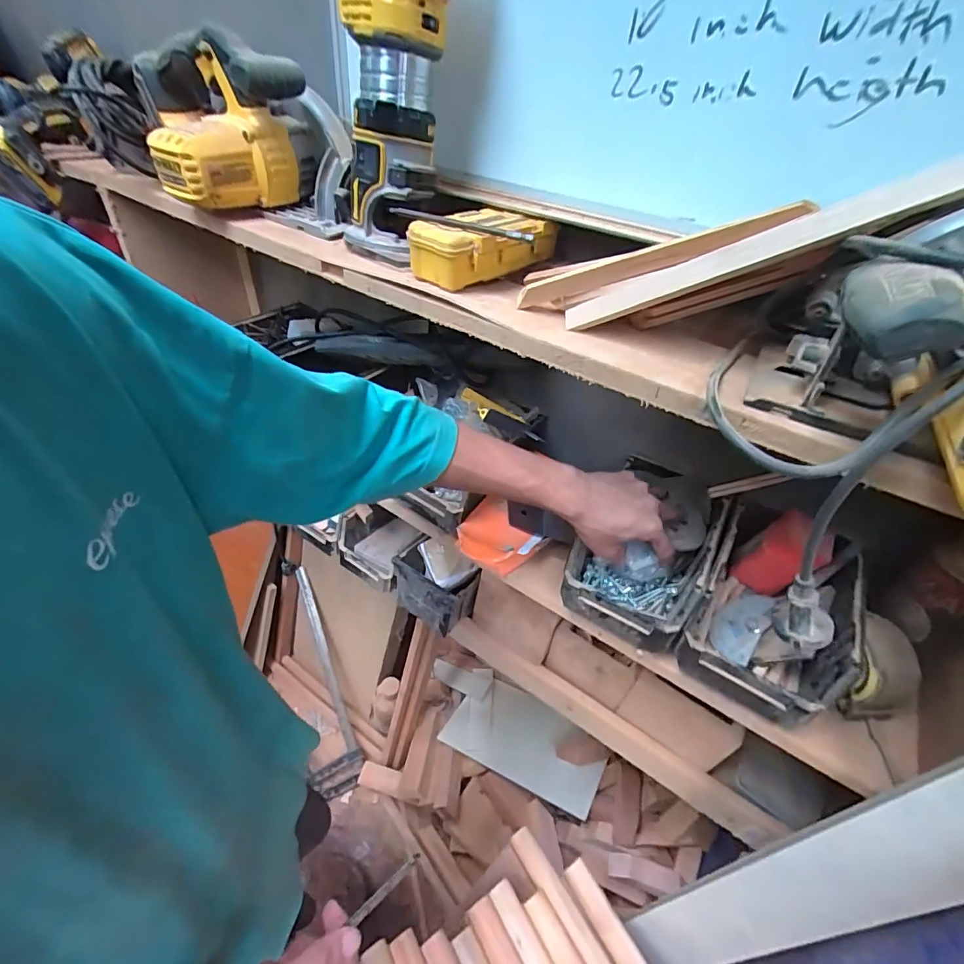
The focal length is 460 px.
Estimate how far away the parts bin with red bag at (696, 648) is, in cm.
48.5
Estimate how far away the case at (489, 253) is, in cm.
46.8
